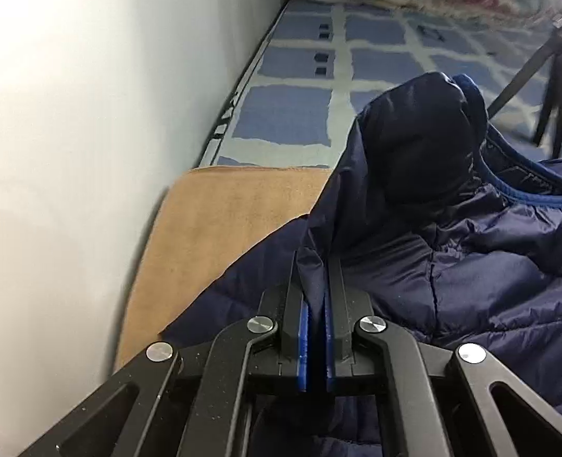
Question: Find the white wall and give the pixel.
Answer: x=51, y=111

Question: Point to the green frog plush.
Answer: not in frame

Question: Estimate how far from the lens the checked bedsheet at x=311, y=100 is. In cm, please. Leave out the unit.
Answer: 39.9

